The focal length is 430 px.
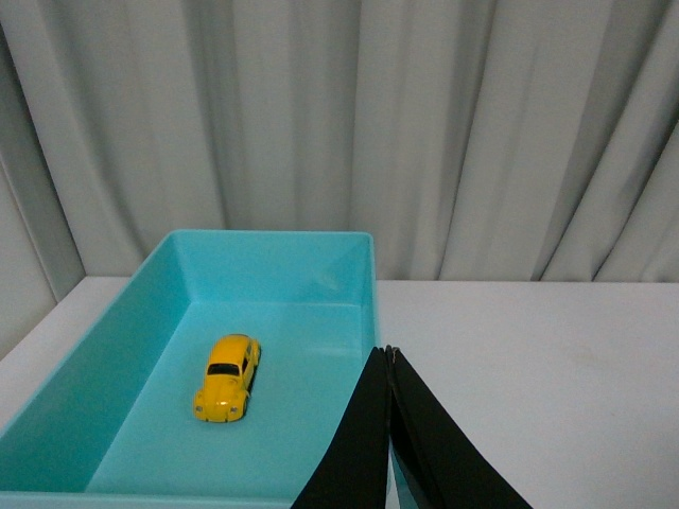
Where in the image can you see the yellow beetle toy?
[227, 376]

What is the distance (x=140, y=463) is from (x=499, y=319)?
419 millimetres

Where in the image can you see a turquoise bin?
[272,247]

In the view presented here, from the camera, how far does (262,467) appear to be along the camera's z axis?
0.351 metres

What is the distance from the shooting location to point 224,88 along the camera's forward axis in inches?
18.11

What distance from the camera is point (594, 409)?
1.366 ft

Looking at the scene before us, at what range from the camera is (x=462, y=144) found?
49.7cm

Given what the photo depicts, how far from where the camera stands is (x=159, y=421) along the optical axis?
0.387 metres

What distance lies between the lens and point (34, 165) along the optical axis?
1.625ft

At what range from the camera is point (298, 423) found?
0.387 meters

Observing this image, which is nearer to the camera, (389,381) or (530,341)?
(389,381)

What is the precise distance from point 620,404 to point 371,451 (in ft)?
1.530

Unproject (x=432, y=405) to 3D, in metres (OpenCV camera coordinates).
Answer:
(0.017, 0.027, 0.078)

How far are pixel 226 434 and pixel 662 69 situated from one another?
0.560 m

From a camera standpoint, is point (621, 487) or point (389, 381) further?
point (621, 487)

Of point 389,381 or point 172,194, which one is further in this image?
point 172,194

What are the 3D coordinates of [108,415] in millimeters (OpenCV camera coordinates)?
(-199, 133, 362)

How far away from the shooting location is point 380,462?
6.5 cm

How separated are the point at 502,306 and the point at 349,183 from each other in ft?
0.837
